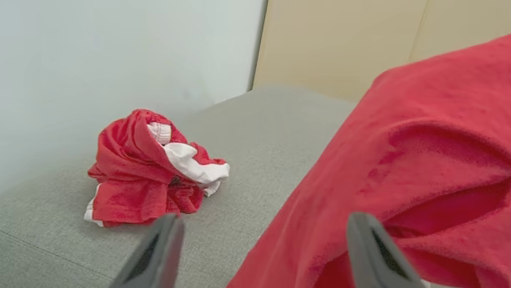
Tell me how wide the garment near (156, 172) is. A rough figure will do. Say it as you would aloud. five inches
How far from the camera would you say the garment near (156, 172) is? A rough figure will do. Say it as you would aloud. seventeen inches
